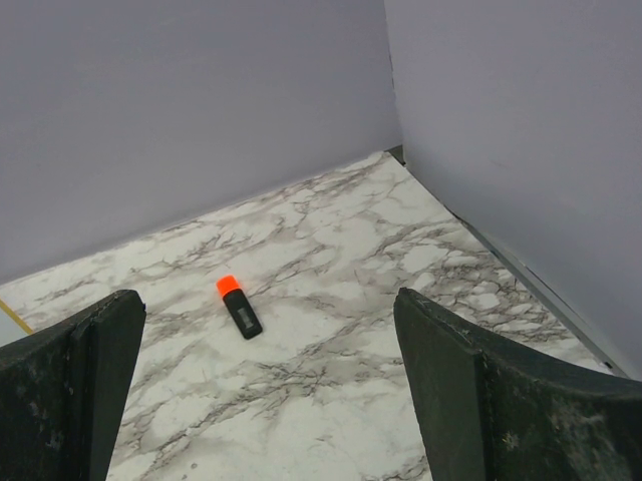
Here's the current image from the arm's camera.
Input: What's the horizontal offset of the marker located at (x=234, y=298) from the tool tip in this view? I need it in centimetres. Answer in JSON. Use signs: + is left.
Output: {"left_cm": 5.4}
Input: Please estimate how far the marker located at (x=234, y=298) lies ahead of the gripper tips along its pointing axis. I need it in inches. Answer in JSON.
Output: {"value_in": 8.4}
